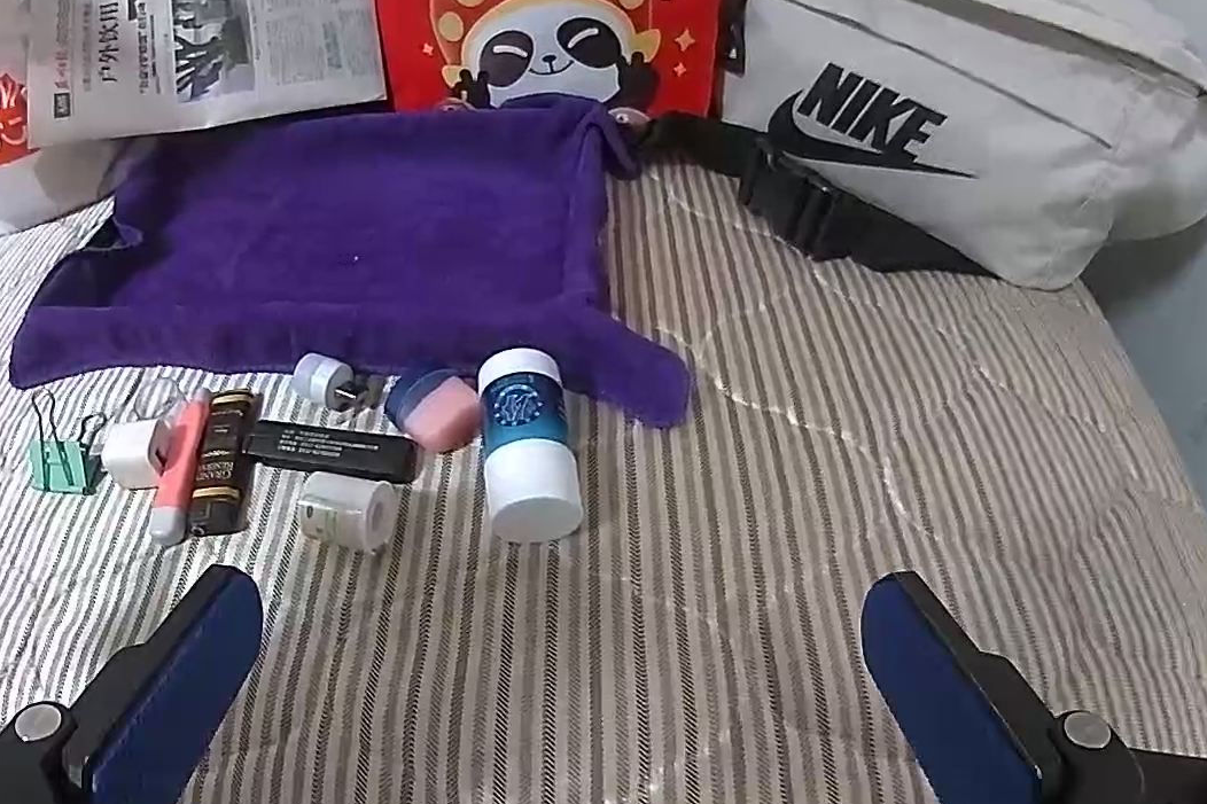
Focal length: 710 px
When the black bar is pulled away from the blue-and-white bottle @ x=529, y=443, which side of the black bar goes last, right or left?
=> right
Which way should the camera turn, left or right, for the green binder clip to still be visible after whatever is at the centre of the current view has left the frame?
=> left
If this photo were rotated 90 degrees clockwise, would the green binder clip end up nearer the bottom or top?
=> top
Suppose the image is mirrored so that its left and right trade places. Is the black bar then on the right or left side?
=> right
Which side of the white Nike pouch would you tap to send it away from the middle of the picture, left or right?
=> left
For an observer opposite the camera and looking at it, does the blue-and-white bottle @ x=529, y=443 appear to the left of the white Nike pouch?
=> no
